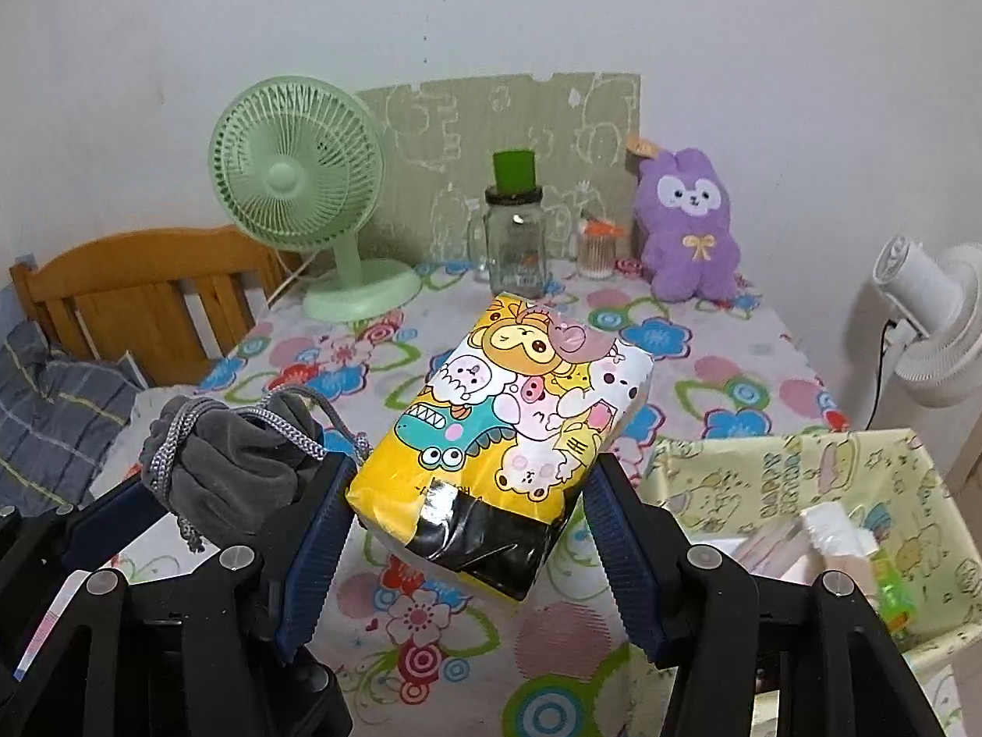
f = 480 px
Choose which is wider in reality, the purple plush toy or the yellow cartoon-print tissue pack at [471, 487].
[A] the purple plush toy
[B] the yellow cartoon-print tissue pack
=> [A]
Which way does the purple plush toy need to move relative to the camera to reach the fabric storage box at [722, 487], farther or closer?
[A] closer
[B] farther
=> [A]
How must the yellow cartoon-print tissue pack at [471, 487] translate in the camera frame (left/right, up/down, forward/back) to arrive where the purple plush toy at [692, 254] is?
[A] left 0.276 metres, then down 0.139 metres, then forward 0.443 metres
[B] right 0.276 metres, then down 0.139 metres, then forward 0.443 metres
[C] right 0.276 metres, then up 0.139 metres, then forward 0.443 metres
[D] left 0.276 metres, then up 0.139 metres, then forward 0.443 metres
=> [C]
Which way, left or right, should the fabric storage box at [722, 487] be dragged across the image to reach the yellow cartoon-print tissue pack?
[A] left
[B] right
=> [A]
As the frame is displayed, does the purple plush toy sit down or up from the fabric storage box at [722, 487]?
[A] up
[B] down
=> [A]
